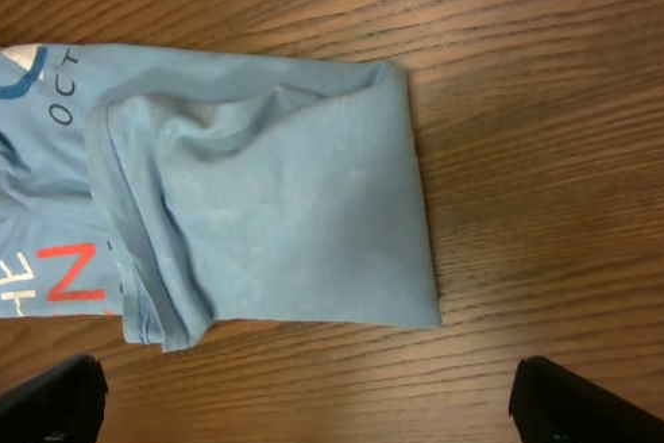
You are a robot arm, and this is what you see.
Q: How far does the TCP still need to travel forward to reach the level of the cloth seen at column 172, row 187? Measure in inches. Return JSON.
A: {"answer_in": 6.2}
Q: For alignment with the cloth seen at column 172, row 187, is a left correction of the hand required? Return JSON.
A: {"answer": true}
